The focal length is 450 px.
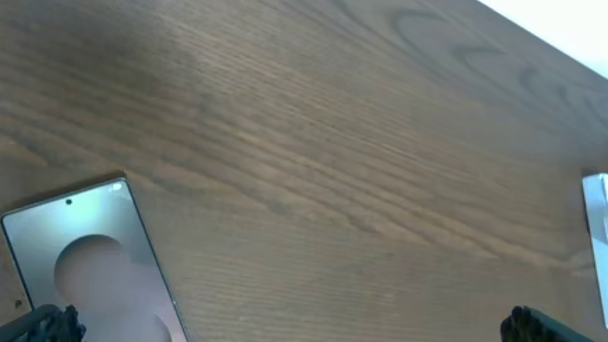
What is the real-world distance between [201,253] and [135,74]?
0.14 metres

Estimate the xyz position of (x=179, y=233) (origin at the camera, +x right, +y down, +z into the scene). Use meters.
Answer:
(-0.089, 0.045, 0.319)

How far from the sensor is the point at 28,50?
0.29m

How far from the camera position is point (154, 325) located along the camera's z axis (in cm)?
28.6

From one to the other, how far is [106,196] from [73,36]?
11.9 centimetres

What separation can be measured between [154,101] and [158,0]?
8.7 cm

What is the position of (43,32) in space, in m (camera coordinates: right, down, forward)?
(-0.179, -0.095, 0.304)

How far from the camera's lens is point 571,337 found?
80mm

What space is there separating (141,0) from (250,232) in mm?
200

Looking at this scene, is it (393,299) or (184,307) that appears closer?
(184,307)

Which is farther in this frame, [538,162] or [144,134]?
[538,162]

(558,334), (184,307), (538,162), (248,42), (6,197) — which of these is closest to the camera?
(558,334)

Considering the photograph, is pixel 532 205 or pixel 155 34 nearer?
pixel 155 34

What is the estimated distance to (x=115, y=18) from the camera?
0.33 metres

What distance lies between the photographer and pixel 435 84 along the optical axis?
0.52 metres

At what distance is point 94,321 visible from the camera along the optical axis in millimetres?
271

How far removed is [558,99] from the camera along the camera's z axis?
67.7 cm

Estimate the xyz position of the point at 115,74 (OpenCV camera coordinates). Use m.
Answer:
(-0.137, -0.070, 0.323)

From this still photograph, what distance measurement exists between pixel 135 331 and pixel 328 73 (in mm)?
282

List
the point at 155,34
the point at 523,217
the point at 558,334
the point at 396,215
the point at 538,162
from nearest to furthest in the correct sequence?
the point at 558,334, the point at 155,34, the point at 396,215, the point at 523,217, the point at 538,162

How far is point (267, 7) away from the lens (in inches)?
16.41

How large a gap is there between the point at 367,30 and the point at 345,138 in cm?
13.6

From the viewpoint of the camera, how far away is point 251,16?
404 millimetres
